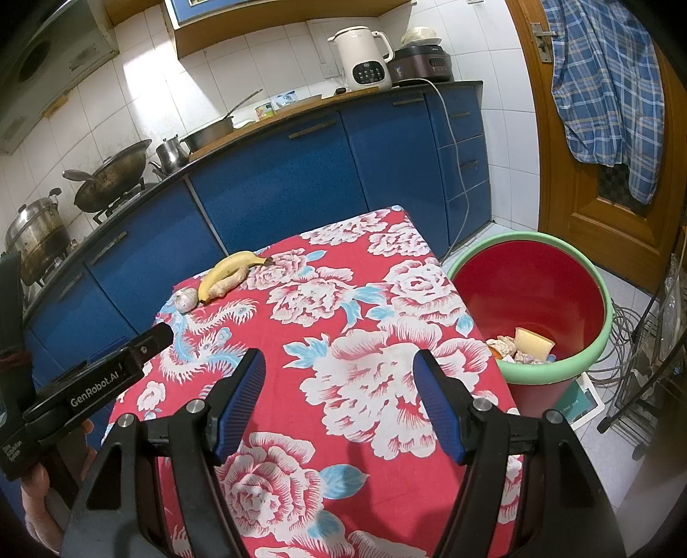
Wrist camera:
- Which is closer to the camera if you compare the point at 320,162 and the point at 554,197?
- The point at 320,162.
- How far off is the point at 320,162 from the point at 267,260? No need to be exact.
- 39 centimetres.
- Does the point at 267,260 lie beyond 24 centimetres of the camera?
- Yep.
- By how much does the camera's distance to the point at 212,139 exceed its distance to the point at 332,452? No need to be exact.
- 53 centimetres.
- How far back from the lens is the point at 180,316? No need to be exact.
- 45 centimetres.
- Report the depth value at the point at 414,219. No need to be exact.
- 98 centimetres.
